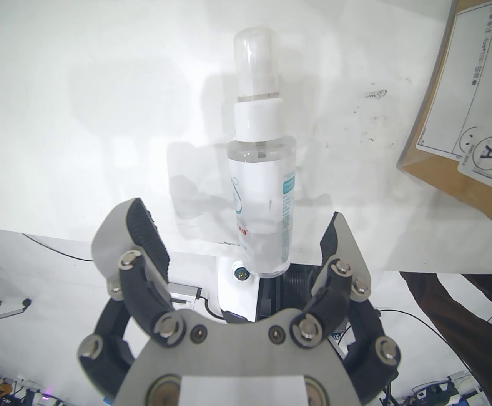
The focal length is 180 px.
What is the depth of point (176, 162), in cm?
12.9
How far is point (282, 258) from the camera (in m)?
0.131
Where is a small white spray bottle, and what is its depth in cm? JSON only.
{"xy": [260, 154], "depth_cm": 9.4}
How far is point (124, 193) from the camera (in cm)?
14.3
